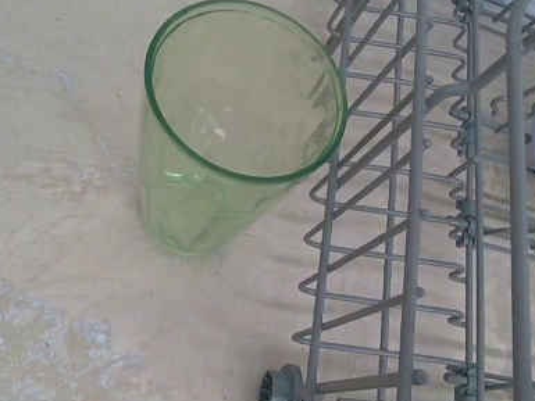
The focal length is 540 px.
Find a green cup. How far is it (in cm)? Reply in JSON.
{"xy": [245, 108], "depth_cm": 27.3}
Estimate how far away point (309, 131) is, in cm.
24.4
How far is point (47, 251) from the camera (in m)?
0.305
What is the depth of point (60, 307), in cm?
29.9
